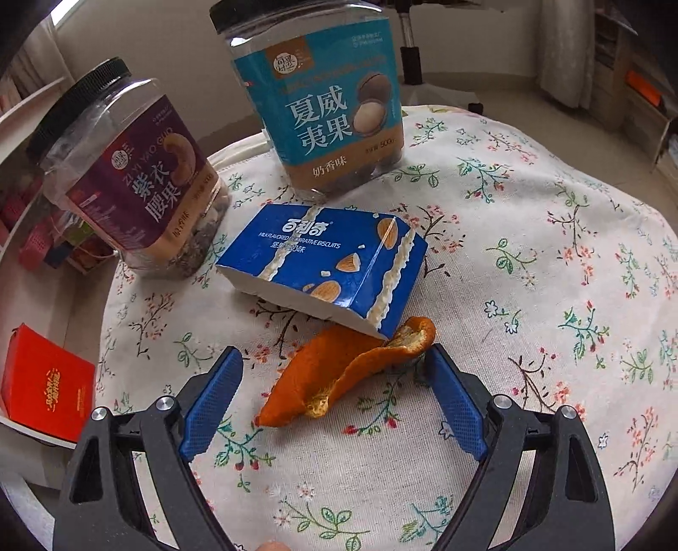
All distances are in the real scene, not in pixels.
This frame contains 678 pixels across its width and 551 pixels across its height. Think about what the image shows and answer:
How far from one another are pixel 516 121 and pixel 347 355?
1.042 meters

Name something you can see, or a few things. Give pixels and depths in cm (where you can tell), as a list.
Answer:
- blue biscuit box (326, 262): 11.5 cm
- orange peel (339, 373): 10.5 cm
- red box (43, 390)
- floral tablecloth (530, 254): 12.3 cm

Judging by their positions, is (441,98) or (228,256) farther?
(441,98)

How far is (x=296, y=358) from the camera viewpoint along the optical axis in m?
0.108

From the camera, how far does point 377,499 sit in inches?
3.27

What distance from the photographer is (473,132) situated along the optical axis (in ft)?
0.625

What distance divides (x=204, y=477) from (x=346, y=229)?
6.12 inches

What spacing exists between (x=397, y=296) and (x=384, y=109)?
0.119 meters

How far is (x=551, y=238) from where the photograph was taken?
12.4 centimetres

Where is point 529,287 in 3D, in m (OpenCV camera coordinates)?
(0.109, 0.004, 0.115)

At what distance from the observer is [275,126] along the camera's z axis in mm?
128

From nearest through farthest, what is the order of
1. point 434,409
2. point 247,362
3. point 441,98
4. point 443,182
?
point 434,409
point 247,362
point 443,182
point 441,98

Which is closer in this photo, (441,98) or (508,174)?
(508,174)

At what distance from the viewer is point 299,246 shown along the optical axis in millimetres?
128

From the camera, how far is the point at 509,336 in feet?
0.353

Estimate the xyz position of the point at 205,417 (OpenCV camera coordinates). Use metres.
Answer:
(-0.044, 0.047, 0.072)

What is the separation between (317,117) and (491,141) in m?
0.168

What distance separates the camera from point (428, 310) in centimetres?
12.4
